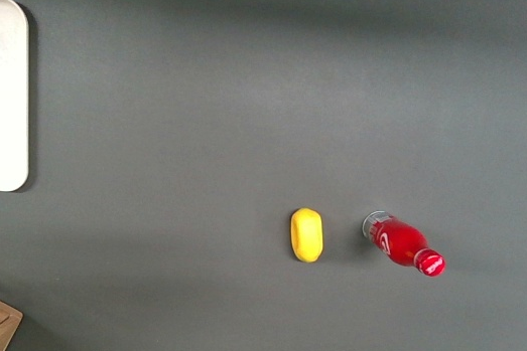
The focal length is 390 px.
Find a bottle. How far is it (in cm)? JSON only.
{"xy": [400, 241], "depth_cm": 48.4}
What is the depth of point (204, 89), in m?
0.55
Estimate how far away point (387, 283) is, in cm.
62.6
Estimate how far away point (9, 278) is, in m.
0.61
